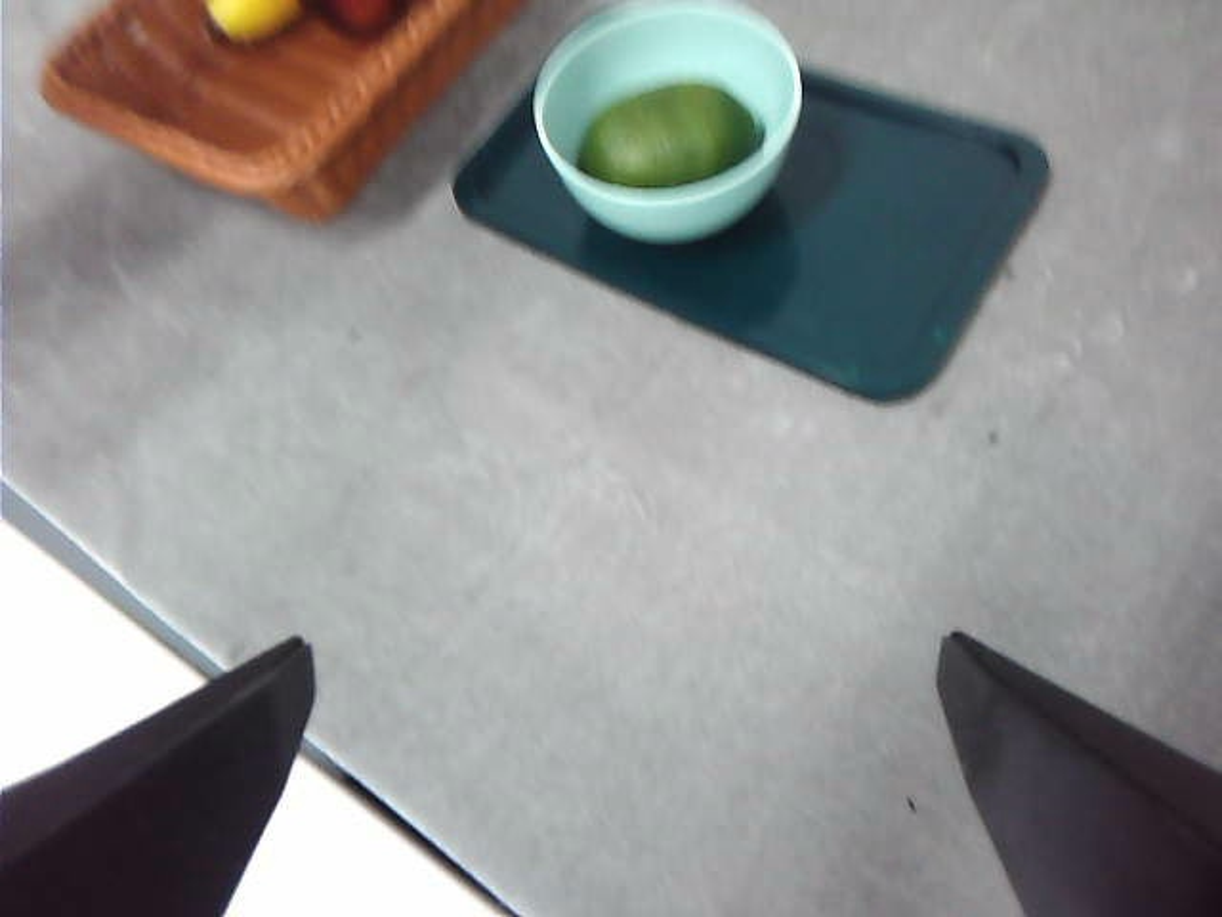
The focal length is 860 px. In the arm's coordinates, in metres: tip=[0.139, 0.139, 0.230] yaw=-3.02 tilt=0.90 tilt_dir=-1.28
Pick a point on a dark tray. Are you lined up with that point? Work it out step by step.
Dark tray: at (860, 268)
Where the gripper would land if it went straight down: (743, 831)
Gap right in the image: about 0.070 m
Gap up in the image: about 0.240 m
Image right, in the arm's axes = (cos(yaw), sin(yaw)) = (cos(-3.02), sin(-3.02)) = (-0.993, -0.121)
Image up, in the arm's axes = (-sin(yaw), cos(yaw)) = (0.121, -0.993)
Move = gap right * image right + gap up * image up = 0.070 * (-0.993, -0.121) + 0.240 * (0.121, -0.993) = (-0.040, -0.247) m
Target = tip + move = (0.139, 0.139) + (-0.040, -0.247) = (0.099, -0.108) m
Distance to move = sqrt((-0.040)^2 + (-0.247)^2) = 0.250 m
Lined up (within 0.02 m)? 0.250 >= 0.02, so no
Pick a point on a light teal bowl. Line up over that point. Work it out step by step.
Light teal bowl: at (638, 46)
Where the gripper would land if it went straight down: (743, 831)
Gap right in the image: about -0.026 m
Gap up in the image: about 0.344 m
Image right, in the arm's axes = (cos(yaw), sin(yaw)) = (cos(-3.02), sin(-3.02)) = (-0.993, -0.121)
Image up, in the arm's axes = (-sin(yaw), cos(yaw)) = (0.121, -0.993)
Move = gap right * image right + gap up * image up = -0.026 * (-0.993, -0.121) + 0.344 * (0.121, -0.993) = (0.067, -0.338) m
Target = tip + move = (0.139, 0.139) + (0.067, -0.338) = (0.206, -0.199) m
Distance to move = sqrt(0.067^2 + (-0.338)^2) = 0.345 m
Lined up before moving (within 0.02 m)? 0.345 >= 0.02, so no
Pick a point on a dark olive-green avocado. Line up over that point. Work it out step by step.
Dark olive-green avocado: at (673, 134)
Where the gripper would land if it went straight down: (743, 831)
Gap right in the image: about -0.010 m
Gap up in the image: about 0.279 m
Image right, in the arm's axes = (cos(yaw), sin(yaw)) = (cos(-3.02), sin(-3.02)) = (-0.993, -0.121)
Image up, in the arm's axes = (-sin(yaw), cos(yaw)) = (0.121, -0.993)
Move = gap right * image right + gap up * image up = -0.010 * (-0.993, -0.121) + 0.279 * (0.121, -0.993) = (0.044, -0.276) m
Target = tip + move = (0.139, 0.139) + (0.044, -0.276) = (0.183, -0.137) m
Distance to move = sqrt(0.044^2 + (-0.276)^2) = 0.279 m
Lined up before moving (within 0.02 m)? 0.279 >= 0.02, so no
